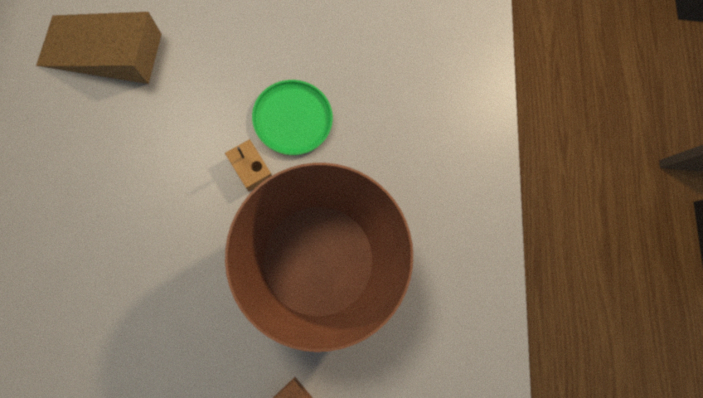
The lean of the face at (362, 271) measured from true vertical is 90 deg.
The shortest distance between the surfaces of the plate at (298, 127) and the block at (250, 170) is 1.5 centimetres.
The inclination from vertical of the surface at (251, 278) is 12 deg.
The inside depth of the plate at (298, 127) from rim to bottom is 0.8 centimetres.
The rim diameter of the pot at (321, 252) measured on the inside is 23.4 centimetres.
